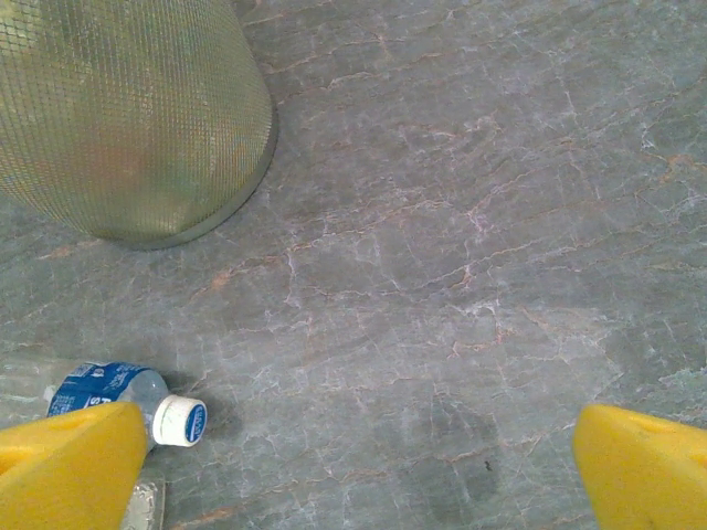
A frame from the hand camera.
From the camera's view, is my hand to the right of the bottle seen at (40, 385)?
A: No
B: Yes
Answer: B
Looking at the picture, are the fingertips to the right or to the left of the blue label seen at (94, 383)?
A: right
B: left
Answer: A
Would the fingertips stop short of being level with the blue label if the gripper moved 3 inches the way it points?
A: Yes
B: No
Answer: A
